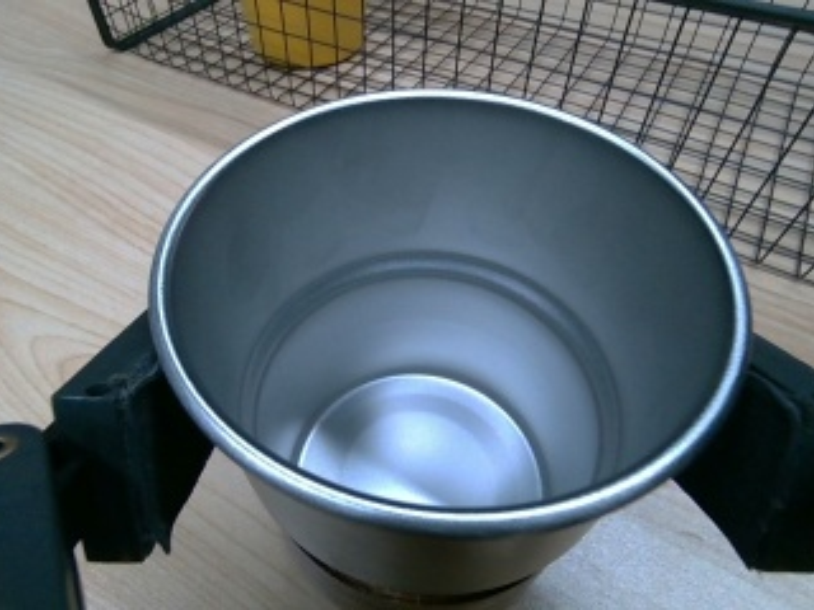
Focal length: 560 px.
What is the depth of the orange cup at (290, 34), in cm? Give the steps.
Physical size ≈ 5.6 cm
Edge pixels: (250, 34), (362, 34)
Apparent size = 362 - 250 = 112 px
Depth = focal length * physical size / apparent size = 560 * 5.6 / 112 = 28.0 cm
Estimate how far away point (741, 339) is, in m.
0.063
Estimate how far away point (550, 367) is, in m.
0.109
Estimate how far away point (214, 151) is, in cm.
23.8
